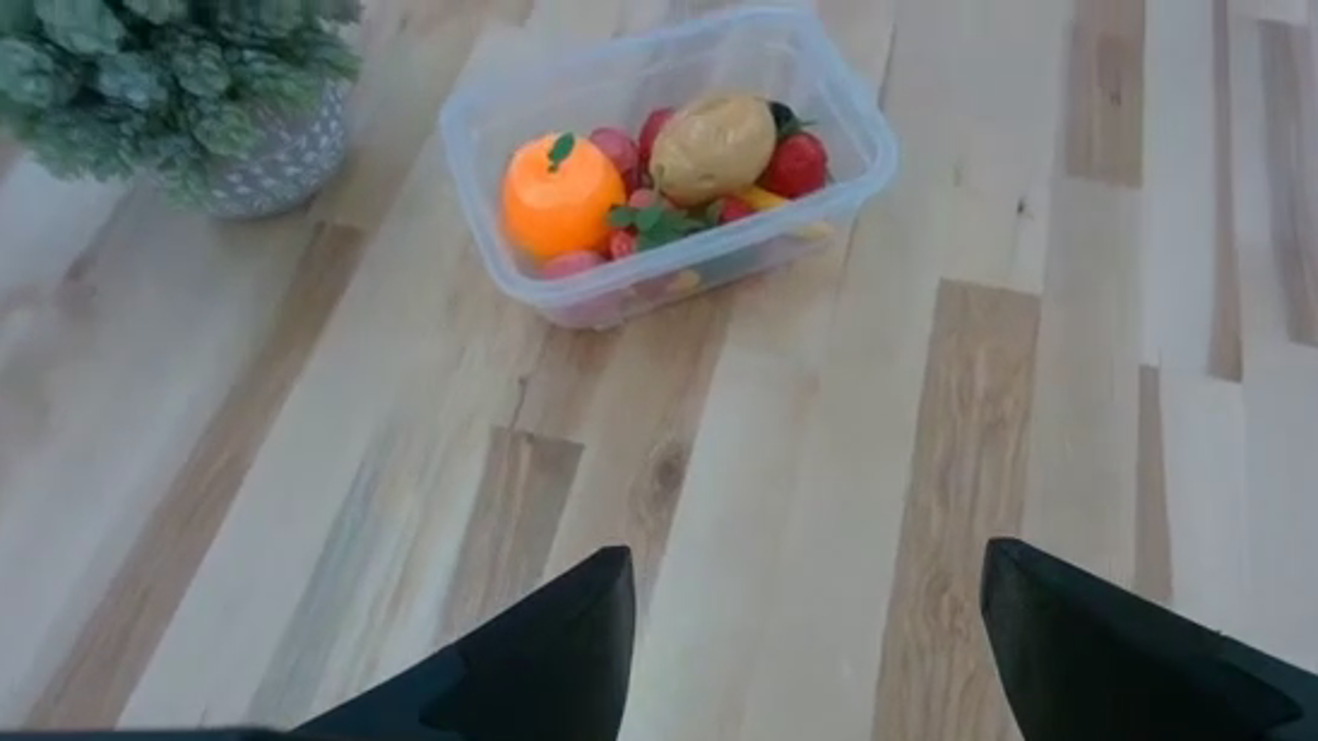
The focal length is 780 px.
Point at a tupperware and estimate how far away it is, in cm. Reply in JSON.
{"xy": [761, 51], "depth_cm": 38.1}
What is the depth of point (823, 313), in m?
0.348
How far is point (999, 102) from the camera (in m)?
0.400
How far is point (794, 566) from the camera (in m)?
0.301
